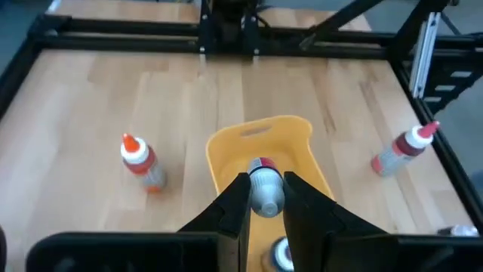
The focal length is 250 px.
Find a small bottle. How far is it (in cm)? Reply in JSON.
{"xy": [410, 143], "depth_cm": 32.0}
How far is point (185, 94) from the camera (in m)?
0.44
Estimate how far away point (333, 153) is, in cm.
39.9
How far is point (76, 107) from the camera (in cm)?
40.4
